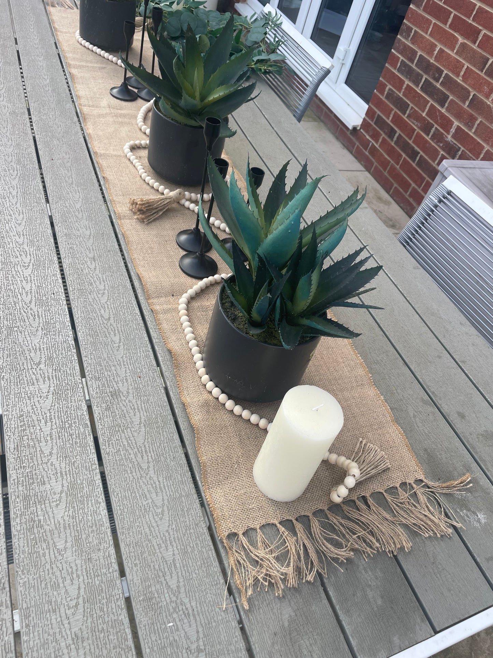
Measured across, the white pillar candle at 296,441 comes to 63 mm.
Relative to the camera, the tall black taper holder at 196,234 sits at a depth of 1120 mm.
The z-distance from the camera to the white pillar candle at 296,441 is 749 mm.
